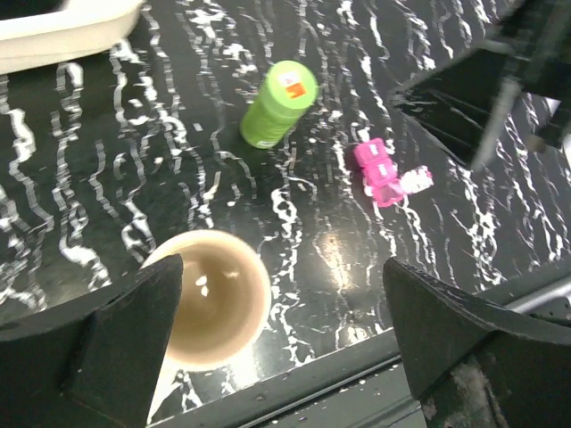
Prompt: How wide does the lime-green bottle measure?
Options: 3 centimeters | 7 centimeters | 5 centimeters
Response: 5 centimeters

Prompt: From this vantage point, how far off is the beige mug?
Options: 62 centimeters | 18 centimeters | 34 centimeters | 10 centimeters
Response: 34 centimeters

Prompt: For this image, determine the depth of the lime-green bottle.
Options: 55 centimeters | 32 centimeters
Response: 32 centimeters

